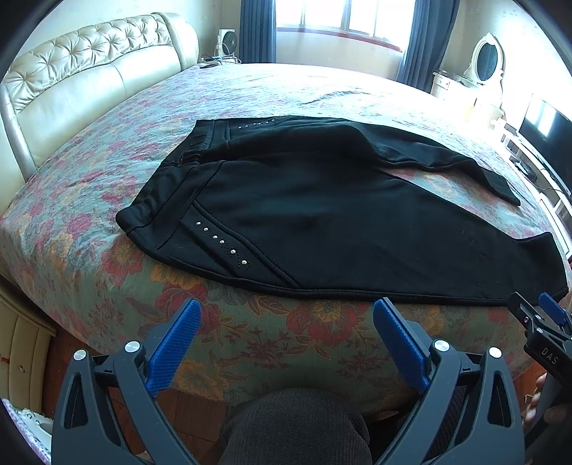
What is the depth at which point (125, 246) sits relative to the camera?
0.214 m

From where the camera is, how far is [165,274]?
0.197 metres

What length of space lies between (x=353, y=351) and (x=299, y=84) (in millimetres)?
936

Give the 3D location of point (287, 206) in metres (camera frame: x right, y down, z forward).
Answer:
(0.001, -0.038, 0.260)

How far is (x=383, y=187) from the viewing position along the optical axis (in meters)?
0.304

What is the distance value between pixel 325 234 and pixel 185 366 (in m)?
0.211

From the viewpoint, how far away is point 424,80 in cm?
204.0

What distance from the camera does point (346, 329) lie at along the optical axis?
0.593 feet

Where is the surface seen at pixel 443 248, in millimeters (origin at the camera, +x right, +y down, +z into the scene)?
(211, 15, 242)

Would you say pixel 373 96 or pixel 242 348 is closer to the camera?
pixel 242 348

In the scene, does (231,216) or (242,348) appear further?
(231,216)

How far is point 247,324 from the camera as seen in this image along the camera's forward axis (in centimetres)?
18.1

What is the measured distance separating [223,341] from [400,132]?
0.572 meters

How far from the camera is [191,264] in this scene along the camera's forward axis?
19.7 centimetres

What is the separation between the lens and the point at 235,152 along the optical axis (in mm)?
319

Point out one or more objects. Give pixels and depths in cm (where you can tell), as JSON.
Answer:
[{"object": "floral-patterned cover", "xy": [89, 229]}, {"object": "cream tufted leather headboard", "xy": [72, 82]}, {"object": "pockets", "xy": [223, 245], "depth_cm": 21.7}]

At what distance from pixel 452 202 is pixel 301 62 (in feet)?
10.774

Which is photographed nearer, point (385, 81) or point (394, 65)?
point (385, 81)
